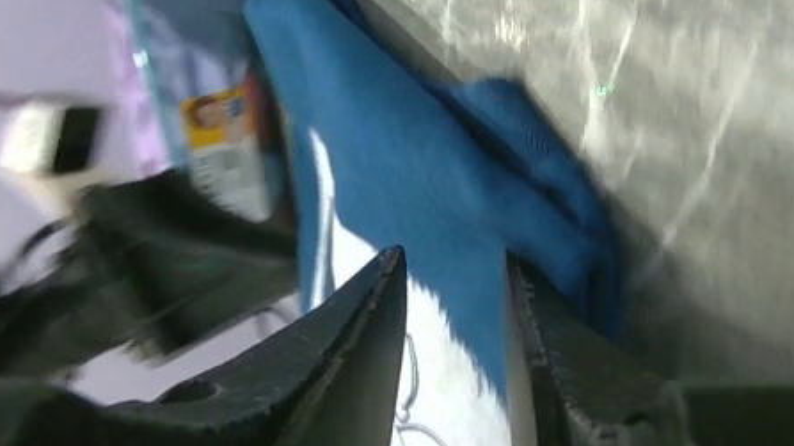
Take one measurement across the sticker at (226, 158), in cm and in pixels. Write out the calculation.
Real size ≈ 5.3 cm
Opposite edges: (189, 165), (260, 152)
Apparent size = √((260 − 189)² + (165 − 152)²) = 72 px
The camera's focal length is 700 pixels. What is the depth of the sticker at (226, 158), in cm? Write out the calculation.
Depth = focal length × real size / apparent size = 700 × 5.3 / 72 = 51.5 cm
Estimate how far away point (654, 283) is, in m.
0.119
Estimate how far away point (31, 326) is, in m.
0.383
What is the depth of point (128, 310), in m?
0.364
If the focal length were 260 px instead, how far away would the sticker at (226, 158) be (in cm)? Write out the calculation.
Depth = focal length × real size / apparent size = 260 × 5.3 / 72 = 19.1 cm
